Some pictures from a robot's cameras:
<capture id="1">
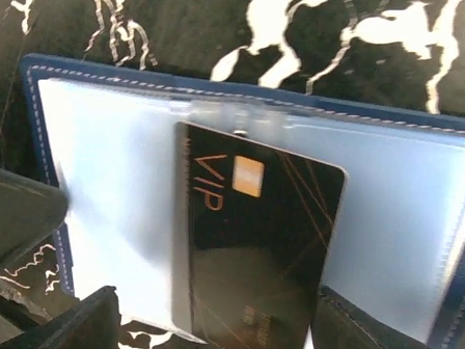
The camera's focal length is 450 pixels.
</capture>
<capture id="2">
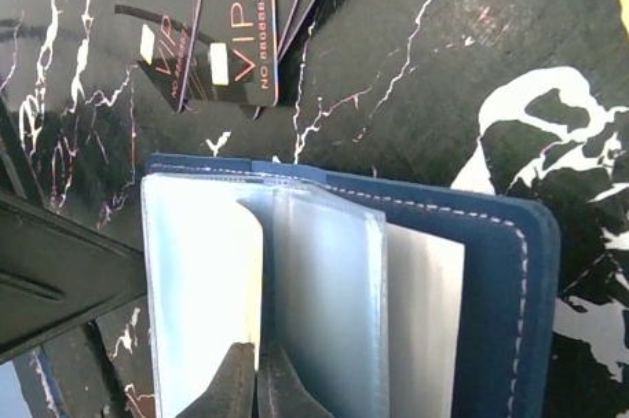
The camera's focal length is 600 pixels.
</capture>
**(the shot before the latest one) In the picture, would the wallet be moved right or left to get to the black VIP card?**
Left.

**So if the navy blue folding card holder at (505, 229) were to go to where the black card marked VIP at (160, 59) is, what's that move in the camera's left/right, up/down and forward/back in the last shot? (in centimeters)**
Left: 7.4 cm, up: 6.2 cm, forward: 9.3 cm.

